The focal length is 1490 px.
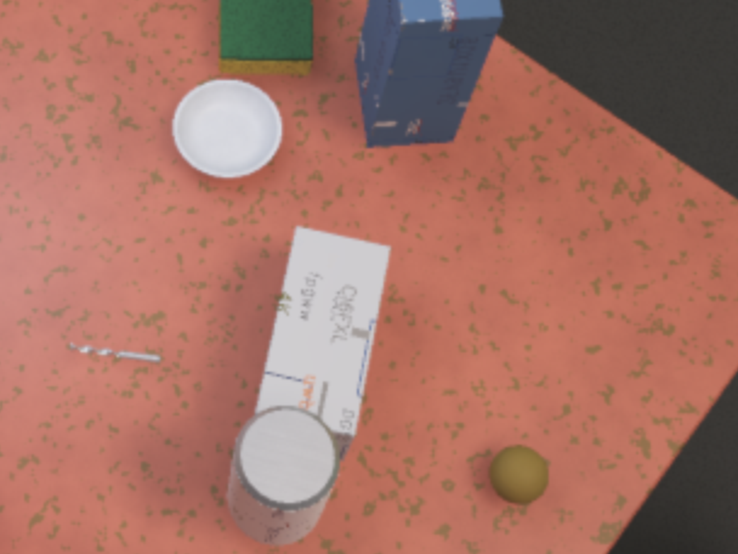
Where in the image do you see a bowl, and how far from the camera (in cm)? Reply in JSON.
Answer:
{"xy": [226, 127], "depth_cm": 114.1}

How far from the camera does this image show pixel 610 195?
1.164 m

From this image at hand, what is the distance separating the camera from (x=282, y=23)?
1.151 meters

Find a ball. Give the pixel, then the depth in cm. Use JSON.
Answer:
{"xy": [518, 475], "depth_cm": 103.8}

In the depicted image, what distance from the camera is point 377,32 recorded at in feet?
3.507

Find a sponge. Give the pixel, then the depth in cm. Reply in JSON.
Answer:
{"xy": [265, 6], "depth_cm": 115.4}

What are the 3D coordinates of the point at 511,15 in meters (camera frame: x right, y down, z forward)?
(0.188, -0.348, 2.010)

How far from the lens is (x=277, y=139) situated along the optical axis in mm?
1126

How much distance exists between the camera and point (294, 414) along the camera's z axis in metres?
0.947

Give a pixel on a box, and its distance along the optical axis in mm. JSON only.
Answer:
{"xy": [426, 30], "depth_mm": 990}

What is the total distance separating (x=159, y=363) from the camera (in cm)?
107.1

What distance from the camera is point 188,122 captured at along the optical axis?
1133 mm

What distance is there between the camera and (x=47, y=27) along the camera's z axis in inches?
45.56
